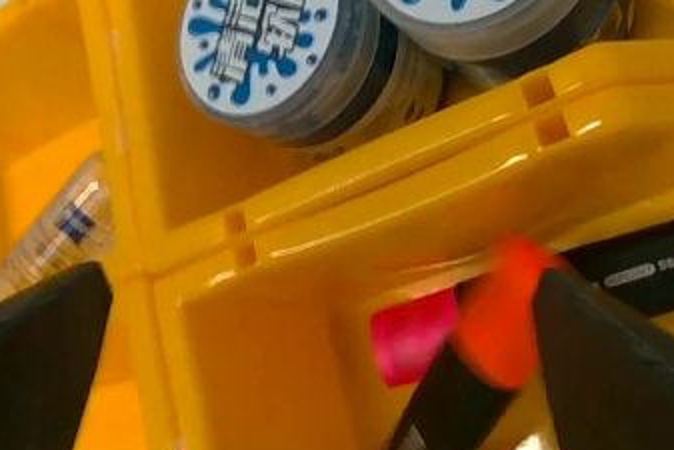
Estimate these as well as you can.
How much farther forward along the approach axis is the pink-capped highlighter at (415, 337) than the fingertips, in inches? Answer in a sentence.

Measured along the approach axis, the fingertips are short of the pink-capped highlighter at (415, 337) by 1.6 in.

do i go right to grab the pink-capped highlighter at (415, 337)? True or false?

true

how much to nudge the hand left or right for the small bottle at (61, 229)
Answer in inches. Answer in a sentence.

The arm's lateral step to align the jaws with the small bottle at (61, 229) is 4.4 in to the left.

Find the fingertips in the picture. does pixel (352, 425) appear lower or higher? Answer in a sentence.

Pixel (352, 425) is lower in the picture.

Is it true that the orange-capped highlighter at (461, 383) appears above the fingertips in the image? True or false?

False.

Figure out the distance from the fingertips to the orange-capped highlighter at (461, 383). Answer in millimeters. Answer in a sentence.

Distance from the claw tips to the orange-capped highlighter at (461, 383) is estimated at 89 mm.

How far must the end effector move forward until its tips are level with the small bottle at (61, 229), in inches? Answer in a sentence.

The small bottle at (61, 229) lies ahead of the gripper tips, along the gripper axis, by 4.3 in.

